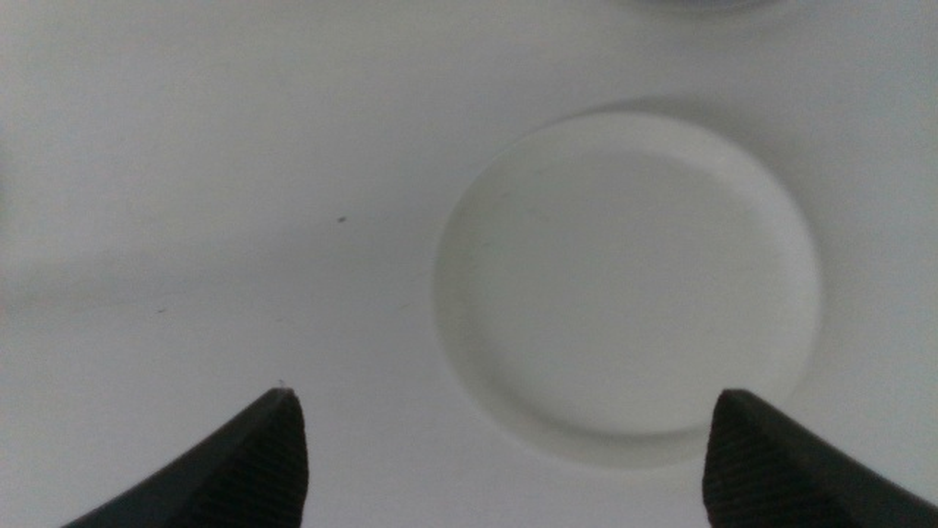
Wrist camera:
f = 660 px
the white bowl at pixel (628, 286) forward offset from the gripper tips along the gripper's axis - 21.5 centimeters
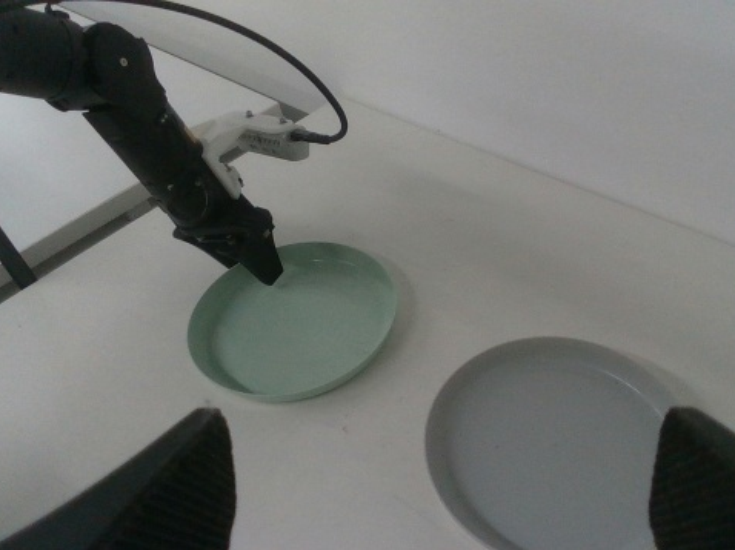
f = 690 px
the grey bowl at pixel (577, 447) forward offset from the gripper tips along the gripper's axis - 33.0 centimeters
